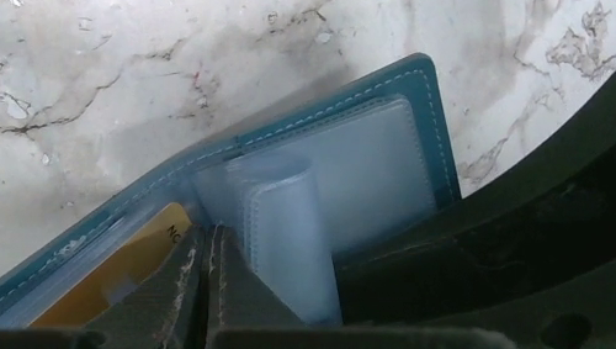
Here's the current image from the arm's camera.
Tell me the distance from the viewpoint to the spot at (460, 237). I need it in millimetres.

~150 mm.

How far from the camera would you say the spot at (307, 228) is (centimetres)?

~13.7 cm.

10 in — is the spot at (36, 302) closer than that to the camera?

Yes.

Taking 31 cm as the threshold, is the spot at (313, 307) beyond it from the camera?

No.

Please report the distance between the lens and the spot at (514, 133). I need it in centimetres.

~28.1 cm.

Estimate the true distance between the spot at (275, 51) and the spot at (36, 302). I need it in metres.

~0.102 m.

